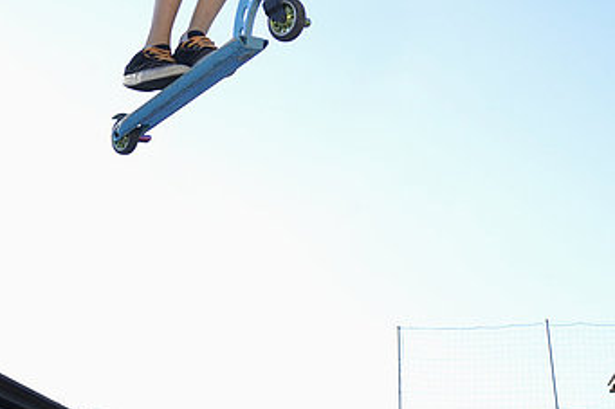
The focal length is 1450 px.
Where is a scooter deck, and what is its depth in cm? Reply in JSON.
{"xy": [190, 85], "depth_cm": 394.2}
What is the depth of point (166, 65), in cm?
393.8
